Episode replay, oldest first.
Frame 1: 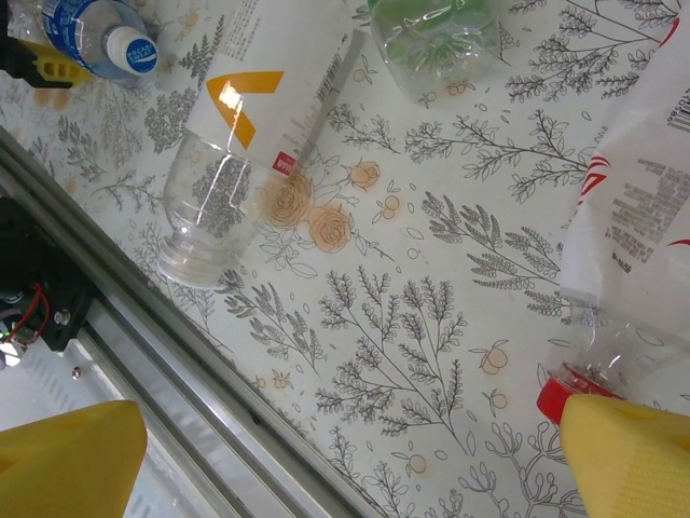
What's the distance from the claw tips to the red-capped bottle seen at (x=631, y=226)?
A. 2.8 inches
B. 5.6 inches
B. 5.6 inches
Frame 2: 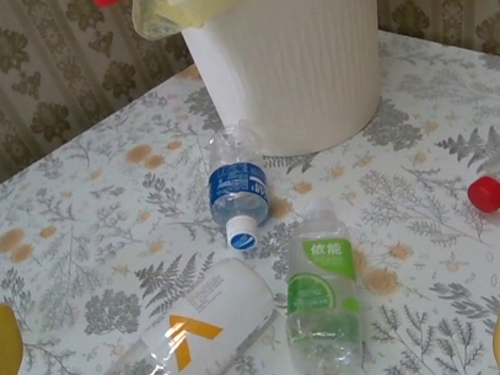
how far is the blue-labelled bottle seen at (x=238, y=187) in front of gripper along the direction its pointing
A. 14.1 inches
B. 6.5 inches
A. 14.1 inches
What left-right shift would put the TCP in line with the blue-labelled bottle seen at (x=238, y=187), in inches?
0.5 inches left
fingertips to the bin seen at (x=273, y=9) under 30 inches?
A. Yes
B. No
A. Yes
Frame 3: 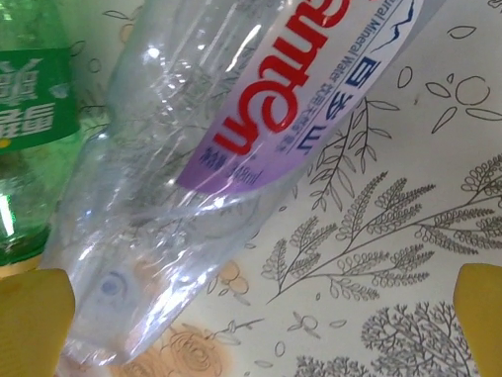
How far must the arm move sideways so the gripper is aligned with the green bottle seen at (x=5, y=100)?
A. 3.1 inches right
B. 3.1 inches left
B. 3.1 inches left
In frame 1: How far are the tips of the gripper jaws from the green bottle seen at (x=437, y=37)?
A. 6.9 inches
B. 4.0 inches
A. 6.9 inches
